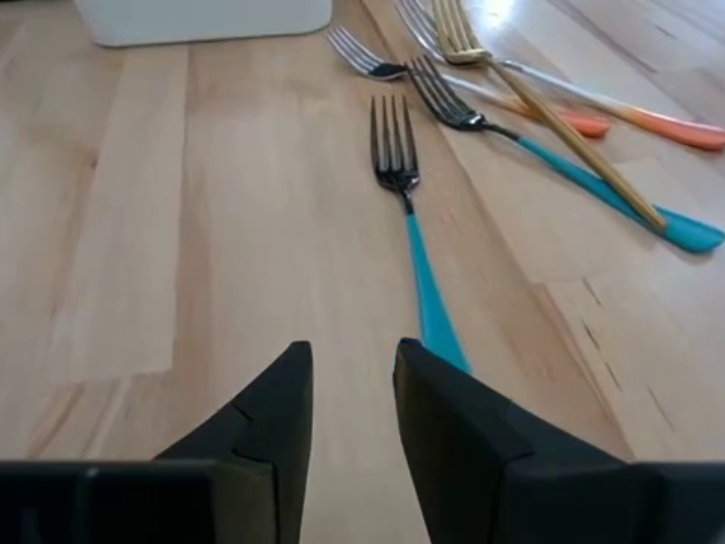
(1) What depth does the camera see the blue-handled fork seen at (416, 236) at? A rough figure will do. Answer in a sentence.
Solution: The z-distance from the camera to the blue-handled fork seen at (416, 236) is 213 mm.
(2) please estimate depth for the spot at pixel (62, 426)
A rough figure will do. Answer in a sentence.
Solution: The spot at pixel (62, 426) appears at a camera distance of 152 mm.
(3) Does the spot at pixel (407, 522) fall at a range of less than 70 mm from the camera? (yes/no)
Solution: No.
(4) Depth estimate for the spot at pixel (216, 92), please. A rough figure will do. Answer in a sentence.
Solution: The range from the camera to the spot at pixel (216, 92) is 297 mm.
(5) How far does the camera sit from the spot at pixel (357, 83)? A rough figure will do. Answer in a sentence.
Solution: The spot at pixel (357, 83) is at a depth of 304 mm.
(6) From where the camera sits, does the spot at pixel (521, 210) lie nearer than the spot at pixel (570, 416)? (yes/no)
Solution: No.
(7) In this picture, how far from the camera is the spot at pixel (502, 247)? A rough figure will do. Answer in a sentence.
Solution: The spot at pixel (502, 247) is at a depth of 212 mm.
